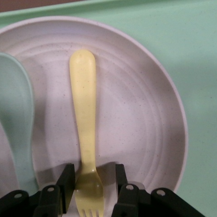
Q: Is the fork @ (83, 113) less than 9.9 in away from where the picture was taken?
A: Yep.
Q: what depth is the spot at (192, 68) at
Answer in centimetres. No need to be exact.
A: Depth: 16 cm.
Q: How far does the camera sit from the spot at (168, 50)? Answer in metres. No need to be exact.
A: 0.16 m from the camera.
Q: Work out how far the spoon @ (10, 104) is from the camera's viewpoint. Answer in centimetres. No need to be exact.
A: I'd say 15 cm.
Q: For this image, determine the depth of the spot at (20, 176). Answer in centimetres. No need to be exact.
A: Its depth is about 15 cm.
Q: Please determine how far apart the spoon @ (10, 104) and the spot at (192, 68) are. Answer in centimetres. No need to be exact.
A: roughly 17 cm
